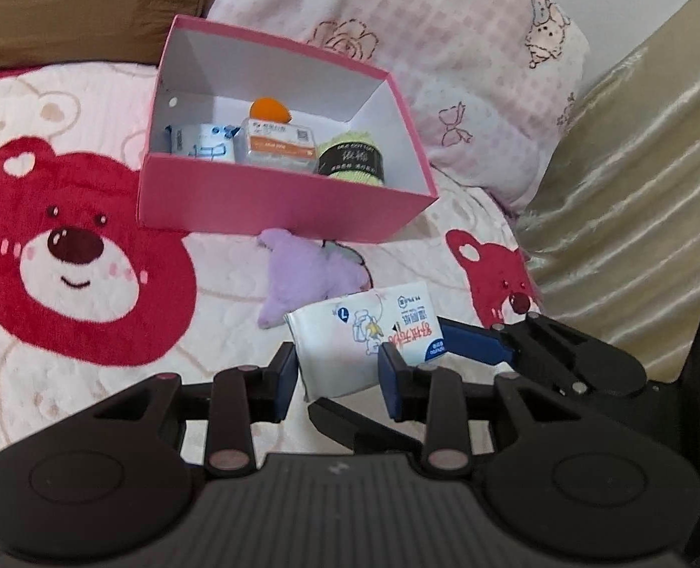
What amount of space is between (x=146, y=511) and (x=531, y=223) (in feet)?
3.52

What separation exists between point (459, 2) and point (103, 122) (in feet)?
1.61

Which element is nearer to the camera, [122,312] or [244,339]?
[122,312]

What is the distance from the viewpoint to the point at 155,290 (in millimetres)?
290

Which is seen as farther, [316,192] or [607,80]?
[607,80]

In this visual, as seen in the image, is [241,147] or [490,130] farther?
[490,130]

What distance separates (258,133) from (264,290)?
0.581 ft

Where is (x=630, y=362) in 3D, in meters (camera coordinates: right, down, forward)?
(0.152, 0.045, 0.157)

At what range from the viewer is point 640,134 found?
64.4cm

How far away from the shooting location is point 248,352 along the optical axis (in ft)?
1.02

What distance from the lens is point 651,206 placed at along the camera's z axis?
24.91 inches

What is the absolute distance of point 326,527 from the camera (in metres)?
0.04

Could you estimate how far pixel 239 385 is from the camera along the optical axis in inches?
3.70

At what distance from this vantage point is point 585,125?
761 millimetres

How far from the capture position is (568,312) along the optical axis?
0.78m

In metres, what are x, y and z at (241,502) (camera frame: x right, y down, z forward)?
(-0.016, 0.034, 0.048)

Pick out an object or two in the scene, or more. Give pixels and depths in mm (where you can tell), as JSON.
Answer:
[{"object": "black band", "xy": [354, 161]}, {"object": "pink floral pillow", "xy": [457, 56], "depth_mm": 465}, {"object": "orange label", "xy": [280, 148], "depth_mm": 388}, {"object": "bed", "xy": [82, 395], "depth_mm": 216}, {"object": "fluffy purple plush", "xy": [302, 276], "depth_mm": 340}, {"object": "small white-and-blue packet", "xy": [205, 144], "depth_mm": 345}]

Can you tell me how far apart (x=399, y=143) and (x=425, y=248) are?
14.3 cm
